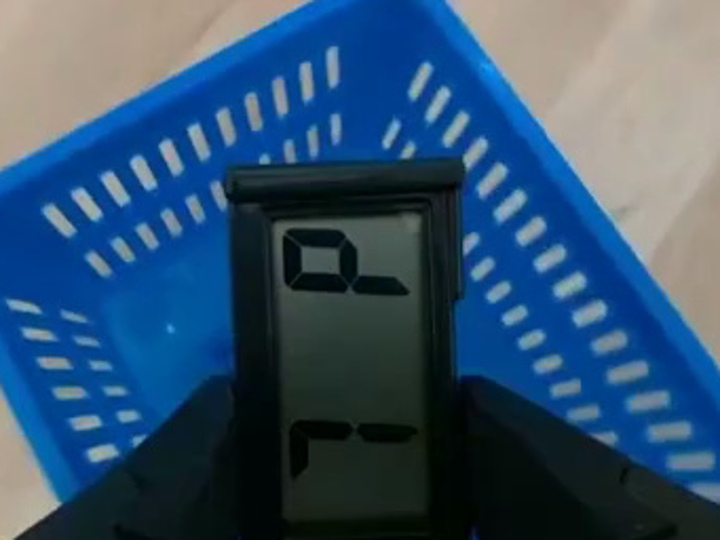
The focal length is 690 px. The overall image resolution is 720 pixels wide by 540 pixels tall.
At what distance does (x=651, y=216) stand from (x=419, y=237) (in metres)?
0.150

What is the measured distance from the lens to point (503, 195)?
171 mm

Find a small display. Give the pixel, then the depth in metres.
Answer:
(347, 391), 0.098 metres

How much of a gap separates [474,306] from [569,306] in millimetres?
37

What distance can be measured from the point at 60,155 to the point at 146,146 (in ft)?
0.065

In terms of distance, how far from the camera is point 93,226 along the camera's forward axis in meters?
0.167

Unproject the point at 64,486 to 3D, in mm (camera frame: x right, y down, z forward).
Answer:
(-55, 40, 120)

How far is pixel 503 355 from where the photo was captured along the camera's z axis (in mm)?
199

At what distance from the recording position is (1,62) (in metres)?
0.214

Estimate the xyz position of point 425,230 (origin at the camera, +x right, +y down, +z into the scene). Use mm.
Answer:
(9, -5, 99)

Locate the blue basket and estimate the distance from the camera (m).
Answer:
(129,296), 0.194 m

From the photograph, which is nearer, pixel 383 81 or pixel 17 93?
pixel 383 81

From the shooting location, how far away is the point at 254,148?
180 mm

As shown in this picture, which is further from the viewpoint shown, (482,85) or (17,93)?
(17,93)

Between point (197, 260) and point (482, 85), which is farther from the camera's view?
point (197, 260)

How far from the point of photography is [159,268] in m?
0.197

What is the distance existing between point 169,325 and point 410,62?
0.097 m

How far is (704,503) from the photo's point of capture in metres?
0.069

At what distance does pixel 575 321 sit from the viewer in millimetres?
171
